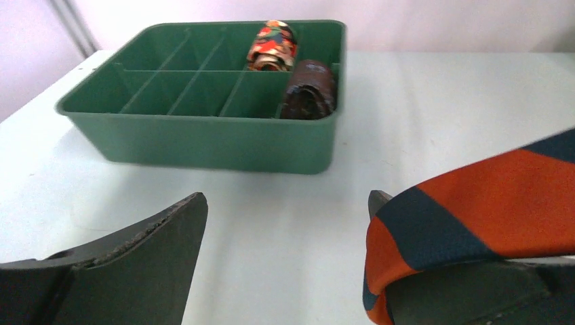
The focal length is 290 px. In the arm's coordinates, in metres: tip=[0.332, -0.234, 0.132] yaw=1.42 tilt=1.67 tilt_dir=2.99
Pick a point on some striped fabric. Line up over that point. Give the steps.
Striped fabric: at (489, 212)
Going straight down, the gripper lands at: (294, 292)
Gap right in the picture ~ 0.047 m
Gap up in the picture ~ -0.058 m (measured in the arm's xy plane; from this camera angle, the point appears above the landing spot)
Picture right, in the arm's axes = (cos(yaw), sin(yaw)) = (cos(1.42), sin(1.42)) = (0.150, 0.989)
Picture up, in the arm's axes = (-sin(yaw), cos(yaw)) = (-0.989, 0.150)
Move = gap right * picture right + gap up * picture up = 0.047 * (0.150, 0.989) + (-0.058) * (-0.989, 0.150) = (0.064, 0.038) m
New position = tip + move = (0.332, -0.234) + (0.064, 0.038) = (0.396, -0.196) m
Distance to move = sqrt(0.064**2 + 0.038**2) = 0.074 m
Lined up before the move (within 0.02 m)? 0.074 >= 0.02, so no
